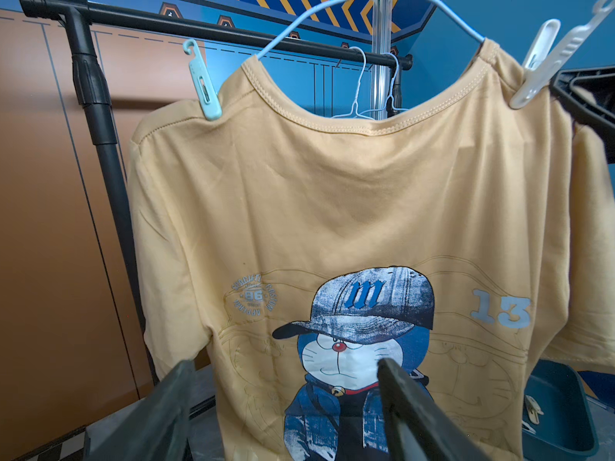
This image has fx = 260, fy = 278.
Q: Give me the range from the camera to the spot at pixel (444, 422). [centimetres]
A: 7.1 centimetres
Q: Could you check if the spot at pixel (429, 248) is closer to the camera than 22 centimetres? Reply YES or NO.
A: NO
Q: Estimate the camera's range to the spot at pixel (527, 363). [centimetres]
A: 32.0 centimetres
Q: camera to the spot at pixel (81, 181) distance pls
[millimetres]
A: 459 millimetres
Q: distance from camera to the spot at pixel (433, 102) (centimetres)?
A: 24.1 centimetres
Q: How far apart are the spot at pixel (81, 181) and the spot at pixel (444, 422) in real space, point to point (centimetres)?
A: 62.2 centimetres
